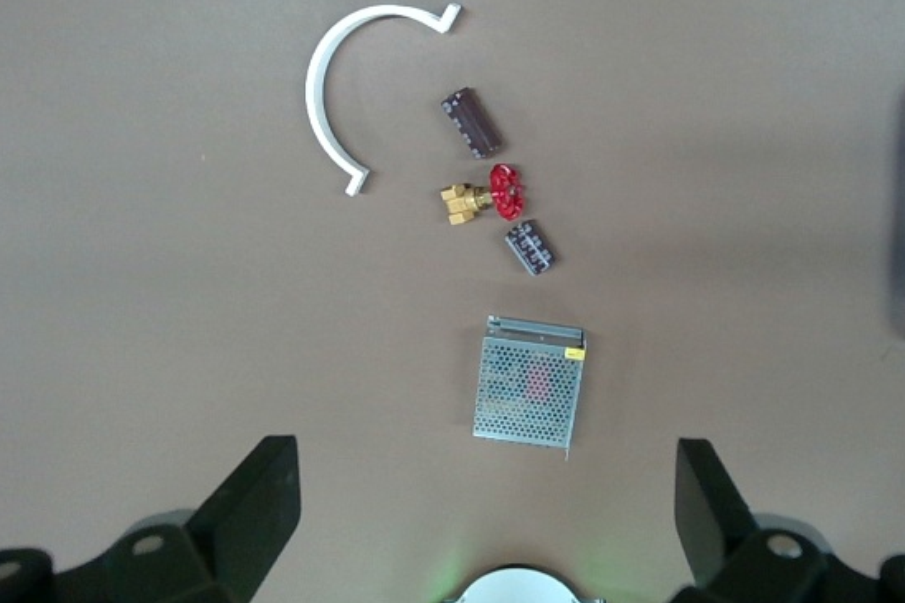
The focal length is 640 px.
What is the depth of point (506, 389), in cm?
62.8
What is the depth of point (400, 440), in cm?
69.0
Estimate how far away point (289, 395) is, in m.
0.683
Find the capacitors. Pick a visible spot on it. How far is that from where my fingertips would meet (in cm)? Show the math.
Where the fingertips would meet: pixel (486, 473), depth: about 16.4 cm
Capacitors: pixel (469, 124), depth: about 58.0 cm
Forward = object depth - fingertip depth = 58.0 - 16.4 = 41.6 cm
Right of the fingertips: about -4.1 cm
Down from the fingertips: about -15.9 cm
Total distance = sqrt(forward^2 + right^2 + down^2) = sqrt(41.6^2 + (-4.1)^2 + (-15.9)^2) = 44.7 cm
